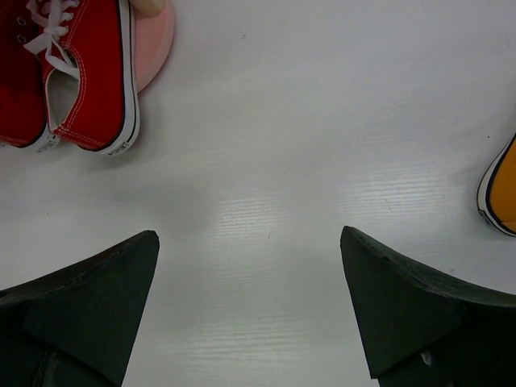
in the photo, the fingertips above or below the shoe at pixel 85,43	below
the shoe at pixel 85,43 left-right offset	left by 15 cm
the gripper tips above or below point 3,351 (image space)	above
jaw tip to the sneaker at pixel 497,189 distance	21 cm
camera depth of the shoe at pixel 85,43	28 cm
